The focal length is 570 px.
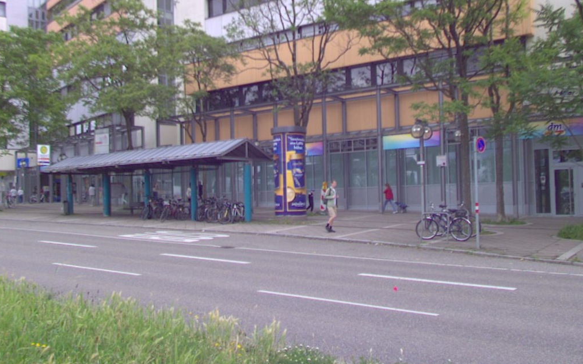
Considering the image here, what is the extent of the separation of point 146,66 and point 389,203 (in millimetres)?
16024

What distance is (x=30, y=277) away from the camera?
1040cm

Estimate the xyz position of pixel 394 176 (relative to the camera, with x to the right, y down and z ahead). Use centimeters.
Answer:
(574, -29, 3197)

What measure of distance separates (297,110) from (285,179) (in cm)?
541

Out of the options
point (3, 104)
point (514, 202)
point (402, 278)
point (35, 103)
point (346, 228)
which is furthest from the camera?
point (3, 104)

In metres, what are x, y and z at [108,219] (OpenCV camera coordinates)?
(-9.68, 1.96, 30.41)

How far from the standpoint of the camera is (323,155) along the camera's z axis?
104 feet

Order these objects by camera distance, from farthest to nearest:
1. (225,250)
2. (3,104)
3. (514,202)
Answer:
(3,104), (514,202), (225,250)

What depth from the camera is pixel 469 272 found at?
11.9 m

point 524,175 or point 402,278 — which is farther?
point 524,175

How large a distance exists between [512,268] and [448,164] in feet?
49.3

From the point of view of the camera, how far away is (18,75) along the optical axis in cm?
3735

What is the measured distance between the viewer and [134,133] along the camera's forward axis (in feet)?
145

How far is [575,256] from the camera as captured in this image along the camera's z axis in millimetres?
13840

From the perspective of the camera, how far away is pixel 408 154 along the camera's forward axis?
104 feet

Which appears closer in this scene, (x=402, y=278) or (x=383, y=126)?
(x=402, y=278)

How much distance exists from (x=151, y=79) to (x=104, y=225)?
1156 cm

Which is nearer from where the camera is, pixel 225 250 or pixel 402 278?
pixel 402 278

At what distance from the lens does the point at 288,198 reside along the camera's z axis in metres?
25.1

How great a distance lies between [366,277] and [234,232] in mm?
12143

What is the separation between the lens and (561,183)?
27021 mm

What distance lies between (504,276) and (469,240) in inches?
238

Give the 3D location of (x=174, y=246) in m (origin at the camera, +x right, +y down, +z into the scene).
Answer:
(-3.68, 1.99, 18.15)
